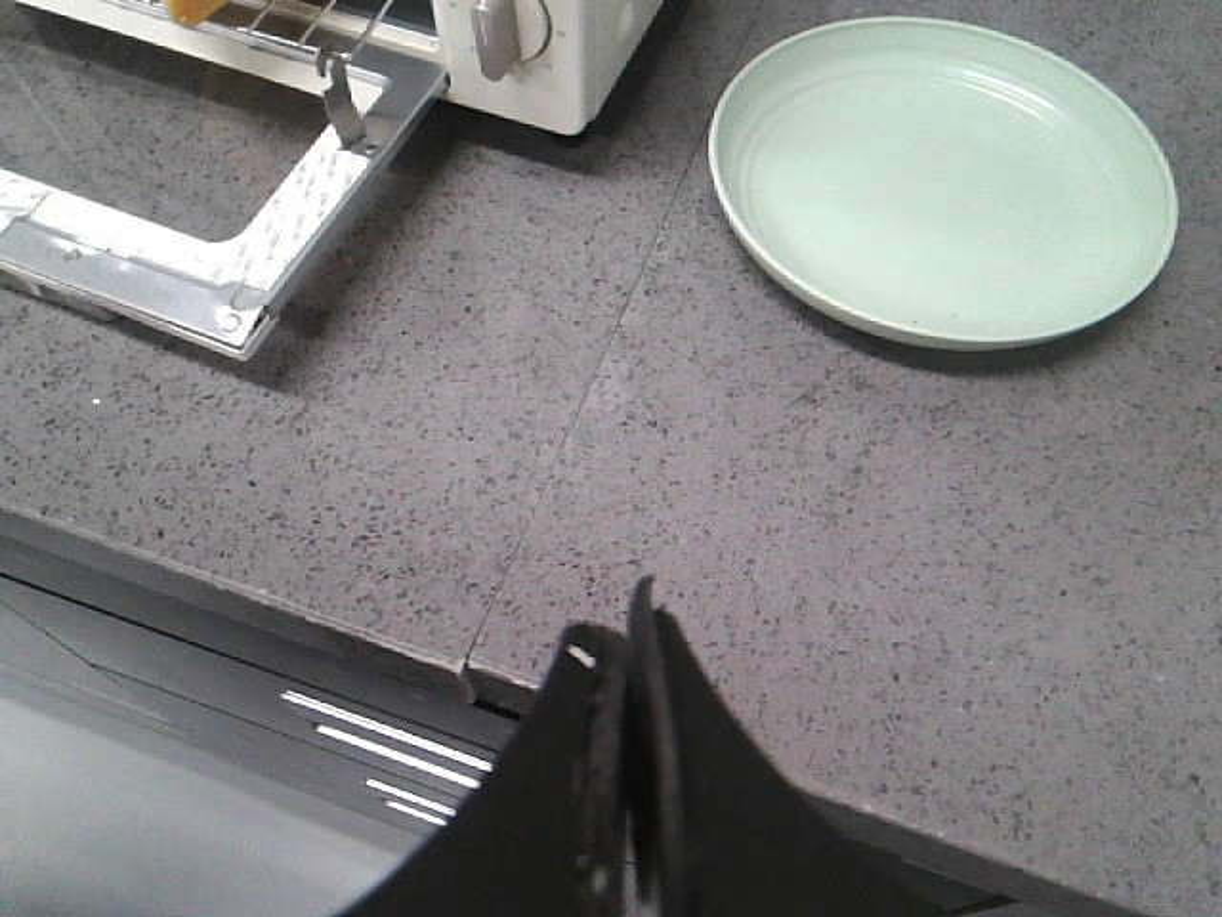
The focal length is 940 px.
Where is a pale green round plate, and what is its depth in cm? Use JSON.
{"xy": [940, 176], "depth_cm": 43.4}
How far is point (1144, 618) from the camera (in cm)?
32.7
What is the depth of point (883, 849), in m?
0.310
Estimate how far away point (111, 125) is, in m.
0.447
